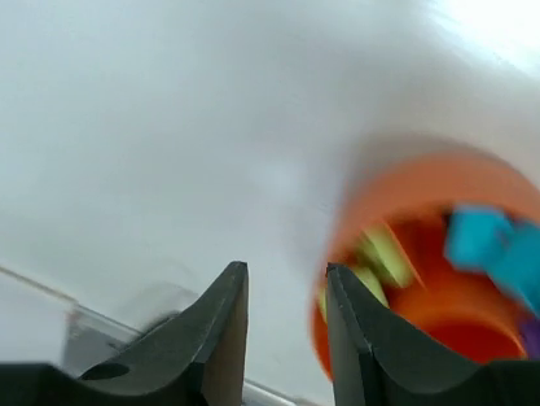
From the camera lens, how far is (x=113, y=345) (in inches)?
16.92

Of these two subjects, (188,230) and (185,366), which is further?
(188,230)

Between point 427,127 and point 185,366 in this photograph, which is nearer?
point 185,366

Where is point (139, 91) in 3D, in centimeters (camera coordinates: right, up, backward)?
(-8.7, 7.4, -34.4)

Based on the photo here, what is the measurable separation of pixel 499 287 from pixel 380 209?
68 mm

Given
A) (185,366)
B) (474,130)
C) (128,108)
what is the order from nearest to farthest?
1. (185,366)
2. (474,130)
3. (128,108)

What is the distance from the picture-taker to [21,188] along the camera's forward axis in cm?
39.8

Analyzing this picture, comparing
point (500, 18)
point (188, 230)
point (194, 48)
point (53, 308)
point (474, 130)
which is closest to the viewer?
point (500, 18)

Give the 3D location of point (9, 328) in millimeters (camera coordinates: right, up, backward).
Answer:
(-229, -111, -458)

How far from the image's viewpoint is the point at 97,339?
16.98 inches

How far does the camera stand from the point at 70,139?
0.371 m

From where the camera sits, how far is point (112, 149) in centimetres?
36.6

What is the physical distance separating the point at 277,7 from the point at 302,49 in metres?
0.029

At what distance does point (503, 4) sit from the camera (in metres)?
0.271

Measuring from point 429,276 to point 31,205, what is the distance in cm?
30.6

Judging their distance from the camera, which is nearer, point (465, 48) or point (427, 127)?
point (465, 48)

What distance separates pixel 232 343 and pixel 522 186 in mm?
223

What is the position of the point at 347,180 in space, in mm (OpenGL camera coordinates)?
(51, 14, -334)

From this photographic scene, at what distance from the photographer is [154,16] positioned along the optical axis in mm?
321

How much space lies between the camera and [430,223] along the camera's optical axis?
26.5cm

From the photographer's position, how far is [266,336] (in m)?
0.401

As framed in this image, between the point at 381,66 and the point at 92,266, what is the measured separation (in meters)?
0.270

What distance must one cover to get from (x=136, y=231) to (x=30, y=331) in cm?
15.5
